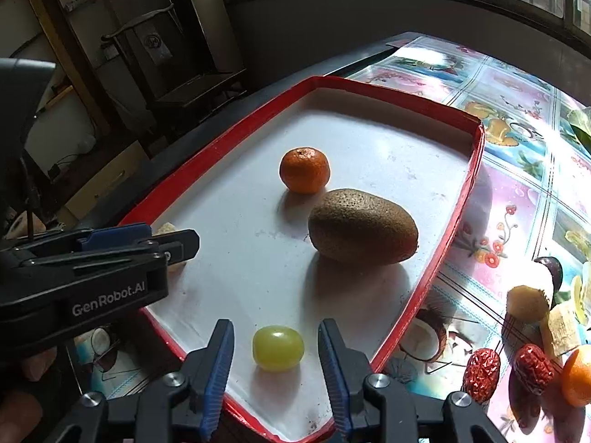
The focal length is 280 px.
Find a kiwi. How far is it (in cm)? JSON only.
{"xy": [362, 231], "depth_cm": 13.4}
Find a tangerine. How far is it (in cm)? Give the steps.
Location: (304, 170)
Edge pixels: (279, 171), (330, 171)
Span in the image = 330 - 279 = 51 px
True span ≈ 3.6 cm
Distance from the camera = focal length × true span / span in the image = 280 × 3.6 / 51 = 19.8 cm
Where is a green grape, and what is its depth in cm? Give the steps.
Location: (278, 348)
Edge pixels: (252, 348), (304, 348)
Span in the image = 304 - 252 = 52 px
True span ≈ 2.6 cm
Distance from the camera = focal length × true span / span in the image = 280 × 2.6 / 52 = 14.0 cm
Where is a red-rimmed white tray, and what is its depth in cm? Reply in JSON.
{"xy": [461, 203], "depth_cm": 14.2}
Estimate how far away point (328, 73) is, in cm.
32.7
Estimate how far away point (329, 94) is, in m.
0.27
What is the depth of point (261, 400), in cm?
13.3
